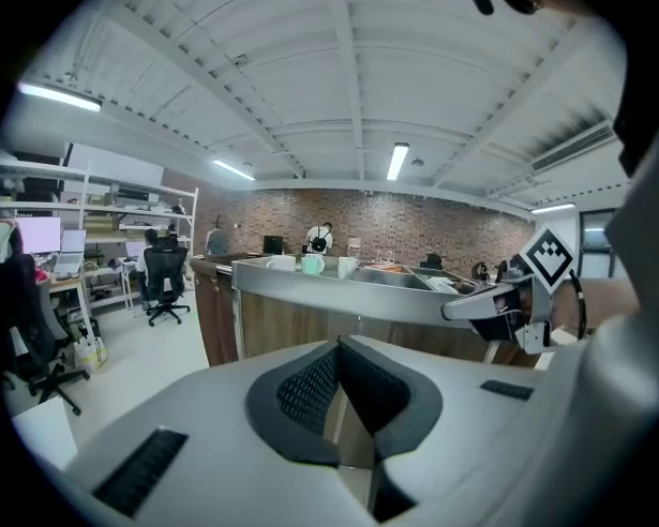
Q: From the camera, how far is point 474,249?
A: 3.03 m
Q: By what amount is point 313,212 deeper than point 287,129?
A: 1.69 m
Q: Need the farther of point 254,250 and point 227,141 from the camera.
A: point 254,250
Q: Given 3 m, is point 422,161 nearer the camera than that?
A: yes
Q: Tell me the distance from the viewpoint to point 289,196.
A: 3.86 m
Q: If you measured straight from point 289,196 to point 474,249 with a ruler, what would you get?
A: 4.72 m
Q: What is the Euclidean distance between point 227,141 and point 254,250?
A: 2.68 m
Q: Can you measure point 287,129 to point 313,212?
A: 1.94 m
